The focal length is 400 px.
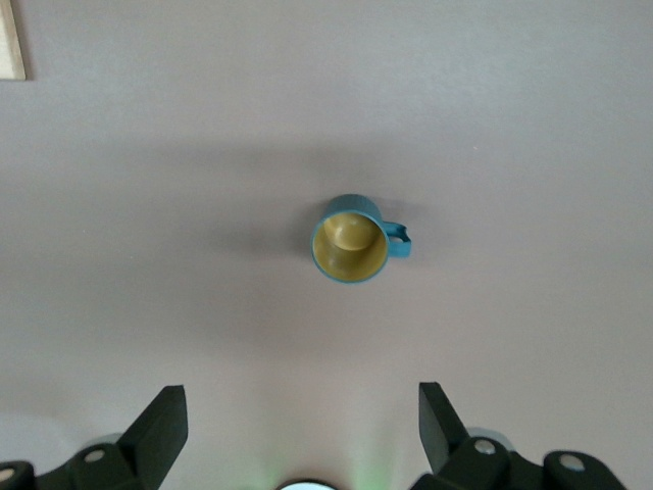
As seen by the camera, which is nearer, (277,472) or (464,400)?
(464,400)

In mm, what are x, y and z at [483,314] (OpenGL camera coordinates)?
(205, -91, -524)

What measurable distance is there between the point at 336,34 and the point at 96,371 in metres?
0.61

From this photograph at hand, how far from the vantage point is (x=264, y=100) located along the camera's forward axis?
46.3 centimetres

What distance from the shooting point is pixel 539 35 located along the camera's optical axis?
412 mm

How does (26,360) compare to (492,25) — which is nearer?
(492,25)

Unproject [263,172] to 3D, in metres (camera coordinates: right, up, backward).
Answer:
(-0.081, 0.093, -0.492)

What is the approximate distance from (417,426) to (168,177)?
50.4cm

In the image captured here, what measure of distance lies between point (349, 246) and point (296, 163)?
122 millimetres

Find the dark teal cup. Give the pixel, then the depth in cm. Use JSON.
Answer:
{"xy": [351, 238], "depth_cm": 50.0}

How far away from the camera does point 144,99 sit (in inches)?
18.77

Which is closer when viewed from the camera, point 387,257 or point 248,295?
point 387,257

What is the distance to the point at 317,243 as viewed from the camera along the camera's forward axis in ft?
1.52

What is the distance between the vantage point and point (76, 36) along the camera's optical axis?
46.1 centimetres

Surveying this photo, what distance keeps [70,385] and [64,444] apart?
0.14 metres

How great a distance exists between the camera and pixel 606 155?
0.44 metres

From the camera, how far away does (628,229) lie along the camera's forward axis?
0.47 meters

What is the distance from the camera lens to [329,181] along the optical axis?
487 millimetres
